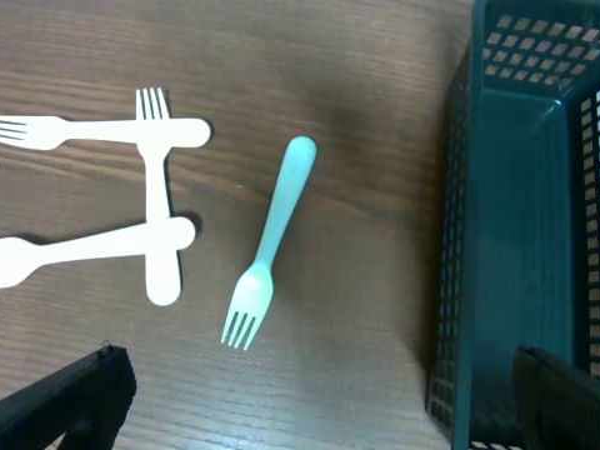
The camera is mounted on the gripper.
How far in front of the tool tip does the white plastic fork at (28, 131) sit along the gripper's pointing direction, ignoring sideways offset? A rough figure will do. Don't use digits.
Two hundred twenty-nine millimetres.

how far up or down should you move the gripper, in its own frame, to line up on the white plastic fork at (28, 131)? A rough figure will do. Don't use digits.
Up by three millimetres.

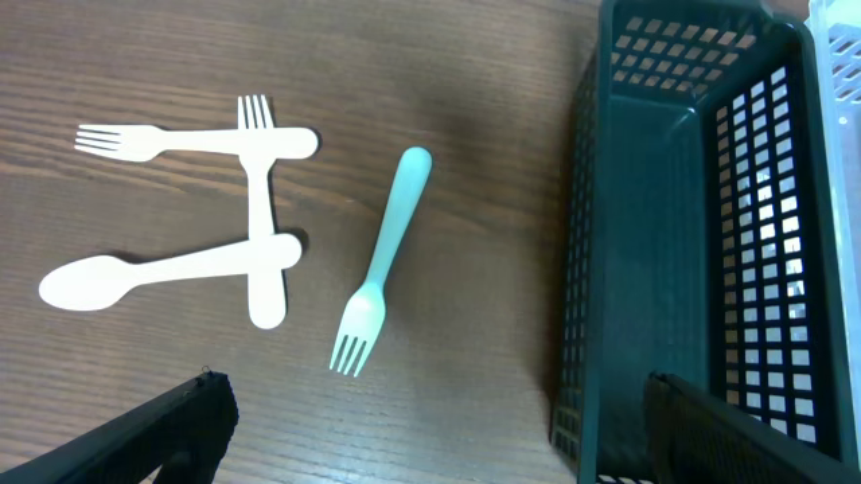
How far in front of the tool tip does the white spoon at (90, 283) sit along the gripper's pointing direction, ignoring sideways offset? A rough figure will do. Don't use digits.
One hundred sixty millimetres.

